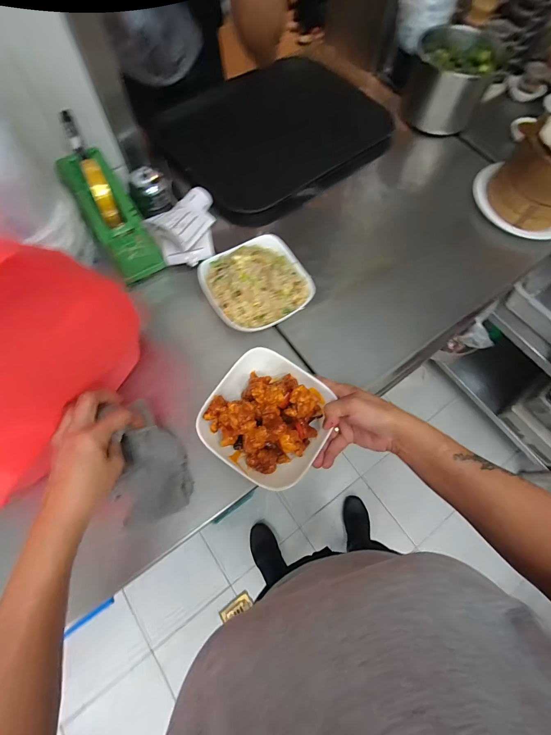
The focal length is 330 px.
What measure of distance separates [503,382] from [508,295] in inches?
12.99

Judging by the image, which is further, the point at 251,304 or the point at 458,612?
the point at 251,304

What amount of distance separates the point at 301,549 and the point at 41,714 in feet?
3.440

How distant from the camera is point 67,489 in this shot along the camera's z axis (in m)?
0.297

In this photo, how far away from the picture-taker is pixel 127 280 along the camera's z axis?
0.535 metres

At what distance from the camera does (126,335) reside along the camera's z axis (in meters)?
0.409

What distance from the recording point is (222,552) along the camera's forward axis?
1.185 m

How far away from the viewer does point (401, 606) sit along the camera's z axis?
215mm

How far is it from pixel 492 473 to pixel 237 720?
11.81 inches

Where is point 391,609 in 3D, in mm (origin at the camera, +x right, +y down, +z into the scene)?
(76, 158, 214)

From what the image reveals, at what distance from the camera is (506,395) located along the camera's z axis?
1130mm

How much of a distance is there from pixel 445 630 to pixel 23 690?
31.7cm

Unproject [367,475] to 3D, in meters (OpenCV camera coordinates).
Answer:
(0.360, 0.424, 1.284)

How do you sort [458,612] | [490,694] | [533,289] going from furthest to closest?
[533,289], [458,612], [490,694]

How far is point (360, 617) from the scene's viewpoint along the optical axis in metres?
0.214

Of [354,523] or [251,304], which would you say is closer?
[251,304]

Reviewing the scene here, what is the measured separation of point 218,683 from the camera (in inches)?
7.78

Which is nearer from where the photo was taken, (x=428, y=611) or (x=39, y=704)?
(x=428, y=611)

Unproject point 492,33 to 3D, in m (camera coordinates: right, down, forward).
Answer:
(0.430, -0.660, 0.646)

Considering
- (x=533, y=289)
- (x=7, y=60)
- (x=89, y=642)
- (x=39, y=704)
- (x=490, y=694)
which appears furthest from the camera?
(x=89, y=642)

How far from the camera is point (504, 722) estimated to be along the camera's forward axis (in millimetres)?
153

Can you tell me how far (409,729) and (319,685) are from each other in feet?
0.155

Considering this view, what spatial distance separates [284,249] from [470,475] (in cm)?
40.3
